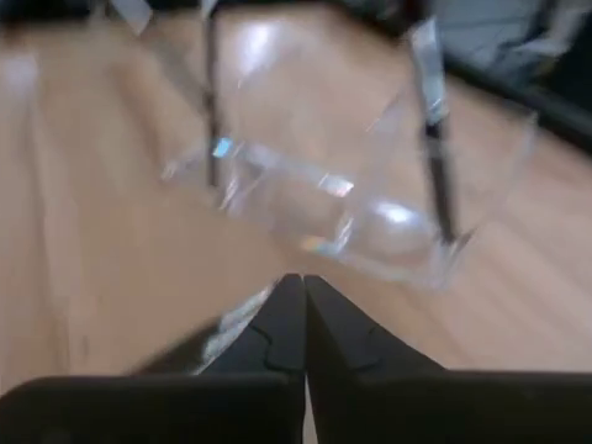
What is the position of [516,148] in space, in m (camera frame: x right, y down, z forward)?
(0.177, -0.059, 0.336)

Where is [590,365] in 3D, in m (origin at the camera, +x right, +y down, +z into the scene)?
(0.135, 0.066, 0.193)

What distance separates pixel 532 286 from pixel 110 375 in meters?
0.217

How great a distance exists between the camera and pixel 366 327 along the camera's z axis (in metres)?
0.075

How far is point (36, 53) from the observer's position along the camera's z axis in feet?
1.188

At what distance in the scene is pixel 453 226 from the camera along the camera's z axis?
23.0 cm

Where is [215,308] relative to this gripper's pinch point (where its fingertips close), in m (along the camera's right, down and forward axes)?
(-0.040, 0.022, 0.077)

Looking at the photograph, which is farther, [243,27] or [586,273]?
[243,27]

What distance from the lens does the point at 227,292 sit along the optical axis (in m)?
0.194

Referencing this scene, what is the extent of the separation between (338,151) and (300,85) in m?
0.109

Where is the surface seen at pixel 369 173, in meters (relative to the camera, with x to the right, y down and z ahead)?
(0.051, -0.034, 0.285)

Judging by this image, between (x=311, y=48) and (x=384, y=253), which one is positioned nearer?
(x=384, y=253)

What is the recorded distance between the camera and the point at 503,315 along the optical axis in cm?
20.8

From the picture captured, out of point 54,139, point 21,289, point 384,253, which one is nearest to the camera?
point 21,289

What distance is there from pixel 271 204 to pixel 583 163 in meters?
0.258

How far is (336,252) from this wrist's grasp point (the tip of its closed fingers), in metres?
0.116

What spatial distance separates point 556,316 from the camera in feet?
0.695

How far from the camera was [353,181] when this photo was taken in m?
0.275

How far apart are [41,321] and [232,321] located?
85 mm

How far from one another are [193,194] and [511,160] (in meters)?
0.244

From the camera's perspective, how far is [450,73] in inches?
16.69

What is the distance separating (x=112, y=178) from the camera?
245 mm

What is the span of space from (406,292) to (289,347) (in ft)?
0.510

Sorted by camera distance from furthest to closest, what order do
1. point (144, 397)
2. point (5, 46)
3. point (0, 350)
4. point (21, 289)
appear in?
1. point (5, 46)
2. point (21, 289)
3. point (0, 350)
4. point (144, 397)

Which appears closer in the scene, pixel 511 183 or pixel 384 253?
pixel 384 253

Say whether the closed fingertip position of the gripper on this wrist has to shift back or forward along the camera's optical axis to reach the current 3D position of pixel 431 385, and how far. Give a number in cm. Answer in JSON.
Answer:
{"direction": "back", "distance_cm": 6.7}

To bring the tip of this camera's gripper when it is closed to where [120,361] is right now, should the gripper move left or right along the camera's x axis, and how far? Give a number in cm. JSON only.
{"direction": "left", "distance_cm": 7.5}
